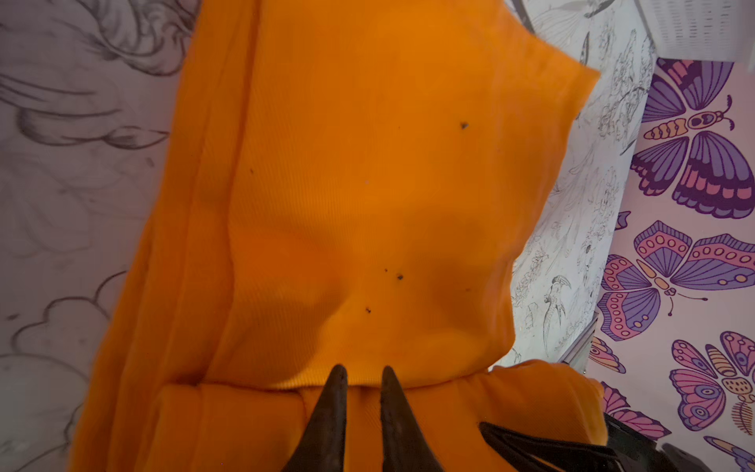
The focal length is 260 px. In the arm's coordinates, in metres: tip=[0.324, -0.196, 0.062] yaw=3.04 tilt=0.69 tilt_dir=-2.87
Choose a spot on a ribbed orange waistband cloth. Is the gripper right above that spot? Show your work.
Ribbed orange waistband cloth: at (373, 123)
Going straight down, the gripper lands at: (325, 340)
Gap right in the picture ~ 0.022 m
Gap up in the picture ~ 0.086 m
Picture right, in the arm's axes = (cos(yaw), sin(yaw)) = (cos(3.04), sin(3.04)) = (-0.995, 0.101)
Picture up, in the arm's axes = (-sin(yaw), cos(yaw)) = (-0.101, -0.995)
Move = gap right * picture right + gap up * picture up = 0.022 * (-0.995, 0.101) + 0.086 * (-0.101, -0.995) = (-0.031, -0.083) m
Target = tip + move = (0.324, -0.196) + (-0.031, -0.083) = (0.293, -0.279) m
Distance to move = sqrt((-0.031)**2 + (-0.083)**2) = 0.089 m
Lined up (within 0.02 m)? 0.089 >= 0.02, so no
